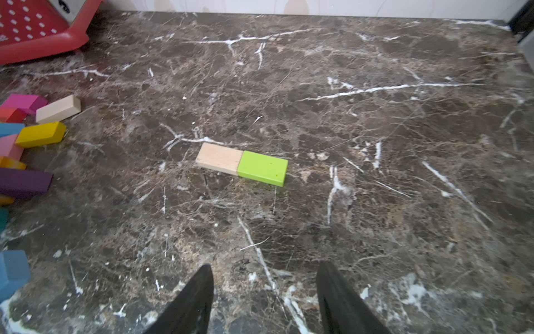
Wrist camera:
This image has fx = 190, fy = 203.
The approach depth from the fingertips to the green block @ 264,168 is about 0.145 m.
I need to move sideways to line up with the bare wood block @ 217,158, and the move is 0.065 m left.
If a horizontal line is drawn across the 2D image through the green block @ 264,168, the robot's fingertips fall below it.
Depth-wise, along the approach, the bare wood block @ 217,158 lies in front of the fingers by 0.161 m.
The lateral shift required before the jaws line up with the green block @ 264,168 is 0.004 m left.
